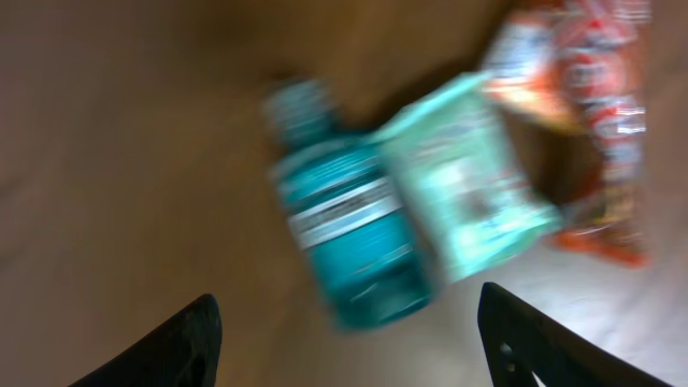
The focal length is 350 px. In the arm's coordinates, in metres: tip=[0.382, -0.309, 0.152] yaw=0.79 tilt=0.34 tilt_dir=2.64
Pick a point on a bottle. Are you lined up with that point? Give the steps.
Bottle: pixel (349, 232)
Spot straight below the gripper: (362, 224)
Offset right in the image ≈ -0.008 m
Offset up in the image ≈ -0.006 m
Image right, in the arm's axes = (cos(yaw), sin(yaw)) = (cos(0.79), sin(0.79)) = (0.704, 0.710)
Image up, in the arm's axes = (-sin(yaw), cos(yaw)) = (-0.710, 0.704)
Move = offset right × image right + offset up × image up = -0.008 × (0.704, 0.710) + (-0.006) × (-0.710, 0.704) = (-0.001, -0.010) m
Target = tip + move = (0.382, -0.309) + (-0.001, -0.010) = (0.381, -0.319) m
Distance to move = √((-0.001)² + (-0.010)²) = 0.010 m
Lined up (within 0.02 m)? 0.010 < 0.02, so yes
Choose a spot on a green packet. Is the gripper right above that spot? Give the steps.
Green packet: pixel (467, 194)
Spot straight below the gripper: (362, 224)
Offset right in the image ≈ 0.067 m
Offset up in the image ≈ 0.020 m
Image right, in the arm's axes = (cos(yaw), sin(yaw)) = (cos(0.79), sin(0.79)) = (0.704, 0.710)
Image up, in the arm's axes = (-sin(yaw), cos(yaw)) = (-0.710, 0.704)
Move = offset right × image right + offset up × image up = 0.067 × (0.704, 0.710) + 0.020 × (-0.710, 0.704) = (0.033, 0.062) m
Target = tip + move = (0.382, -0.309) + (0.033, 0.062) = (0.415, -0.247) m
Distance to move = √(0.033² + 0.062²) = 0.070 m
Lined up (within 0.02 m)? 0.070 ≥ 0.02, so no
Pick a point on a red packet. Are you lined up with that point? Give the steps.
Red packet: pixel (586, 118)
Spot straight below the gripper: (362, 224)
Offset right in the image ≈ 0.145 m
Offset up in the image ≈ 0.069 m
Image right, in the arm's axes = (cos(yaw), sin(yaw)) = (cos(0.79), sin(0.79)) = (0.704, 0.710)
Image up, in the arm's axes = (-sin(yaw), cos(yaw)) = (-0.710, 0.704)
Move = offset right × image right + offset up × image up = 0.145 × (0.704, 0.710) + 0.069 × (-0.710, 0.704) = (0.053, 0.152) m
Target = tip + move = (0.382, -0.309) + (0.053, 0.152) = (0.435, -0.157) m
Distance to move = √(0.053² + 0.152²) = 0.161 m
Lined up (within 0.02 m)? 0.161 ≥ 0.02, so no
